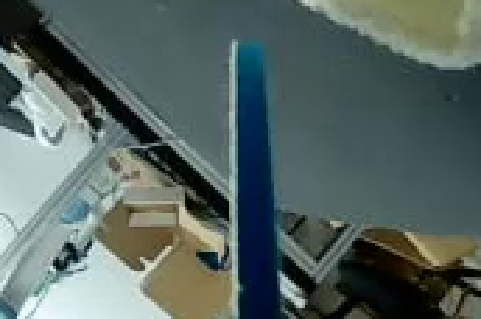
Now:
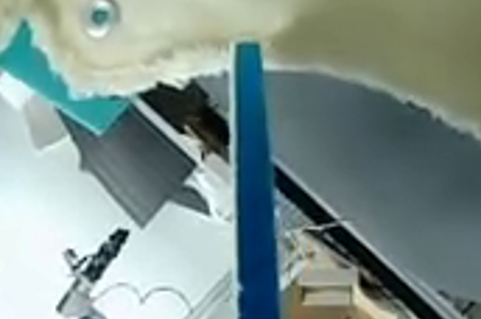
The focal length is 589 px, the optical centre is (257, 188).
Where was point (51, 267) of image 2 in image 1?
out of view
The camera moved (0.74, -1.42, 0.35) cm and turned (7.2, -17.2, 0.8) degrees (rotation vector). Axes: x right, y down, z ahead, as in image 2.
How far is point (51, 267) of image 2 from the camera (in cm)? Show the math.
In image 1: out of view, so can't triangulate
Depth ≈ 360.9 cm
